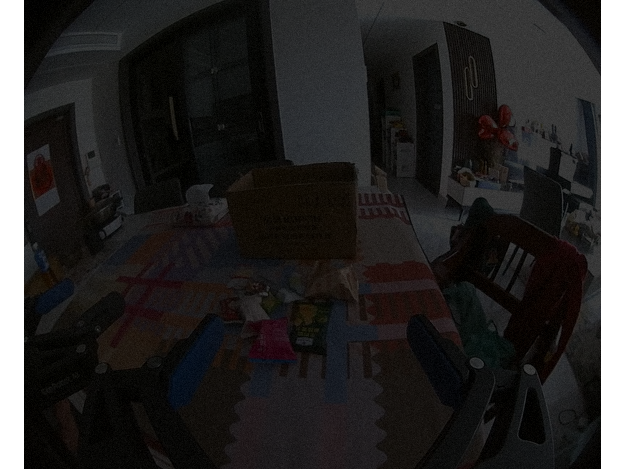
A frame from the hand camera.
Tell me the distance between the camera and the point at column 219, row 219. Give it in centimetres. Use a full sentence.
Seen from the camera, the point at column 219, row 219 lies at a depth of 63.6 cm.
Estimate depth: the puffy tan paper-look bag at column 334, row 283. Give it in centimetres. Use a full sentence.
Judging by eye, the puffy tan paper-look bag at column 334, row 283 is 32.1 cm from the camera.
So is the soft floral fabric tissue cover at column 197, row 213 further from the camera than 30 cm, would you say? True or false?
True.
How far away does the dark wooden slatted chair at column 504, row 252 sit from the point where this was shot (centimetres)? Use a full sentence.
The image puts the dark wooden slatted chair at column 504, row 252 at a depth of 40.5 cm.
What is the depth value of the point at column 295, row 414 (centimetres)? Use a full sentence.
In this image, the depth of the point at column 295, row 414 is roughly 18.8 cm.
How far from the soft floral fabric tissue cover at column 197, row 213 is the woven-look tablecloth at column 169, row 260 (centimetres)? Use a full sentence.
The direct distance between the woven-look tablecloth at column 169, row 260 and the soft floral fabric tissue cover at column 197, row 213 works out to 18.0 cm.
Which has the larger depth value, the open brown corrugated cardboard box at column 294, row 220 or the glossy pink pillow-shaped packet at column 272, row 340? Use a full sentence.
Of the open brown corrugated cardboard box at column 294, row 220 and the glossy pink pillow-shaped packet at column 272, row 340, the one with the larger depth is the open brown corrugated cardboard box.
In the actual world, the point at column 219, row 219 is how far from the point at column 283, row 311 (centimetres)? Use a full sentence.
The direct distance between the point at column 219, row 219 and the point at column 283, row 311 works out to 44.1 cm.
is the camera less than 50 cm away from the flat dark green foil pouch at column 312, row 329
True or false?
True.
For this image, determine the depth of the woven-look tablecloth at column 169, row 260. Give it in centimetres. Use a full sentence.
Judging by eye, the woven-look tablecloth at column 169, row 260 is 47.1 cm from the camera.
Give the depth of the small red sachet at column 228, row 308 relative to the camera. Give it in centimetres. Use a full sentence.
The small red sachet at column 228, row 308 sits 30.5 cm from the camera.
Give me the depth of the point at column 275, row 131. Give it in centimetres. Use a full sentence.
The point at column 275, row 131 appears at a camera distance of 135.3 cm.
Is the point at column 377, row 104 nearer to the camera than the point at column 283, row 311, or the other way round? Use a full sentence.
The point at column 283, row 311 and the point at column 377, row 104 differ in depth, and the closer of them is the point at column 283, row 311.
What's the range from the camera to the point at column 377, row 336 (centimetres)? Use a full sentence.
The camera's distance to the point at column 377, row 336 comes out to 26.5 cm.
